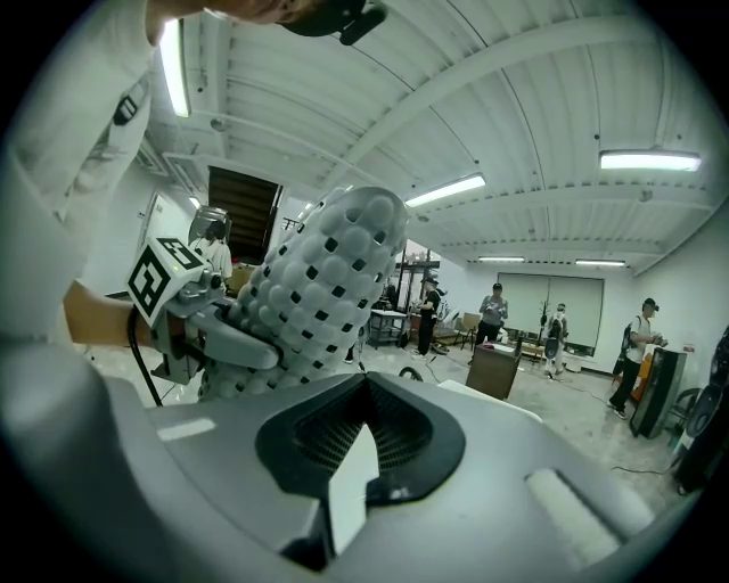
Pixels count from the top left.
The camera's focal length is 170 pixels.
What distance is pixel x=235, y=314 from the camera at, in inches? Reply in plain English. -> In camera coordinates, pixel x=235, y=314 has a depth of 6.6 in.
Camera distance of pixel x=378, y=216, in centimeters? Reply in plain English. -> From the lens, pixel x=378, y=216 is about 12.2 cm away.
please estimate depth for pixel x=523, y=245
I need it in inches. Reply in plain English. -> Seen from the camera, pixel x=523, y=245 lies at a depth of 118.6 in.
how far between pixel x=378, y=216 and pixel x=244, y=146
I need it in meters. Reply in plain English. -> A straight line from pixel x=378, y=216 to pixel x=244, y=146 would be 3.052 m long.
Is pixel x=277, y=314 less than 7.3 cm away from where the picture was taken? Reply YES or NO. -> NO.
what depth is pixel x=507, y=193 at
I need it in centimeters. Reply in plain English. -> The estimated depth of pixel x=507, y=193 from the camera is 182.4 cm.
